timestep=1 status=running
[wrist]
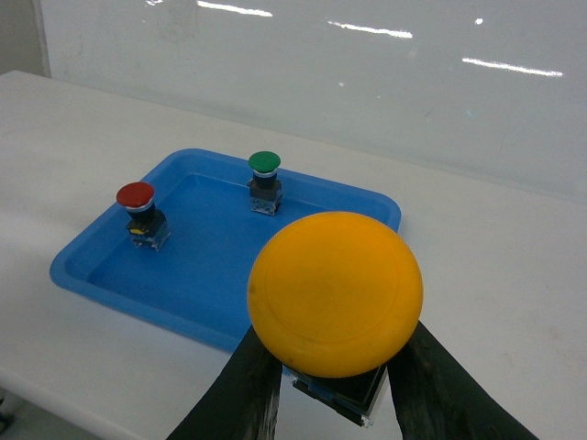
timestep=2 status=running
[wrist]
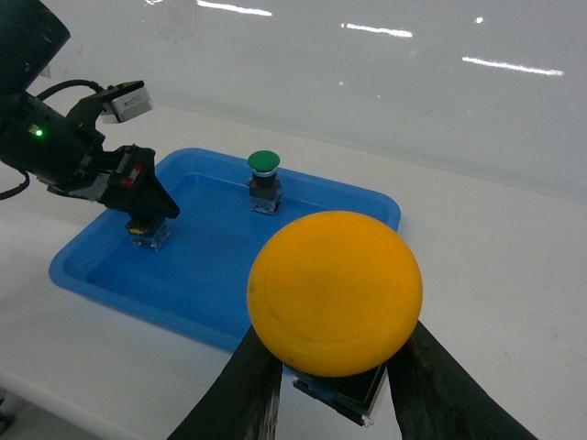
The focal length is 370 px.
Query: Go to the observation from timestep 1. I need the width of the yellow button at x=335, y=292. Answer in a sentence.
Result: The span of the yellow button at x=335, y=292 from edge to edge is 3.5 cm.
